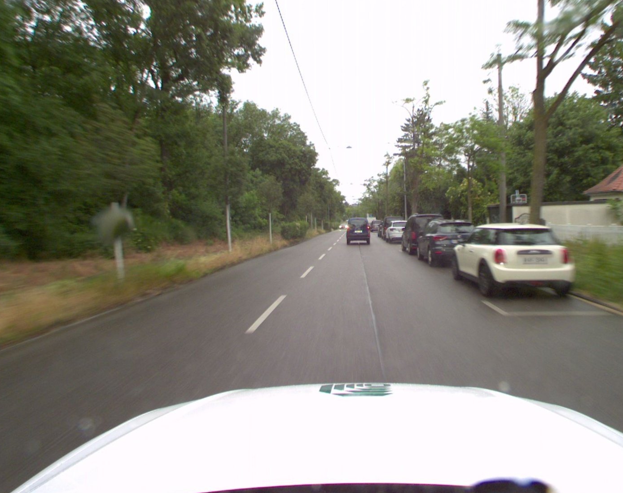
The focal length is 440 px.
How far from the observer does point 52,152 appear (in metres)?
15.8

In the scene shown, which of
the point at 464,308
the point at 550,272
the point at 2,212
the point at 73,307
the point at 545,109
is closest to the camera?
the point at 464,308

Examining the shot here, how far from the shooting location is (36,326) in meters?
7.33

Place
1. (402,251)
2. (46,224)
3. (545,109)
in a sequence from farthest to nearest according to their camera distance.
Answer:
(402,251), (46,224), (545,109)

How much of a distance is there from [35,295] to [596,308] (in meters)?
9.58

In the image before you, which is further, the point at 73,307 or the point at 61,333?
the point at 73,307

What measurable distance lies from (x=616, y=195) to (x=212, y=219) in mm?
28153

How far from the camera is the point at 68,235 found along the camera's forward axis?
2059 centimetres

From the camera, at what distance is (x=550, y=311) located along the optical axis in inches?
271

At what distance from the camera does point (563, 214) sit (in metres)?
22.2

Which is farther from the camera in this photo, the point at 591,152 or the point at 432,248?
the point at 591,152

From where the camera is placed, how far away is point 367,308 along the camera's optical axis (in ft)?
24.5

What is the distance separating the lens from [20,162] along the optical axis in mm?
15884

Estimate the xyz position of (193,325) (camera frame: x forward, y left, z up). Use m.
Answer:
(7.01, 1.78, -1.17)

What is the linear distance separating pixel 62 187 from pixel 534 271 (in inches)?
632

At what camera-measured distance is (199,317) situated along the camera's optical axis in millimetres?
7510

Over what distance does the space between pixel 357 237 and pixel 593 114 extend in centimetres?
2139

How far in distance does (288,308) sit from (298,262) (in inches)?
368

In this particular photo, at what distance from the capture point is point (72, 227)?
2218cm

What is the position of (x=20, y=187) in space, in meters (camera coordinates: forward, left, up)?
(16.16, 10.08, 2.10)

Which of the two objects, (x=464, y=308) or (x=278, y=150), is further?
(x=278, y=150)

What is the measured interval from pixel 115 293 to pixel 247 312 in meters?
3.61

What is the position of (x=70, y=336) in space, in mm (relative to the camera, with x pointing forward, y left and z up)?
(6897, 3511, -1292)
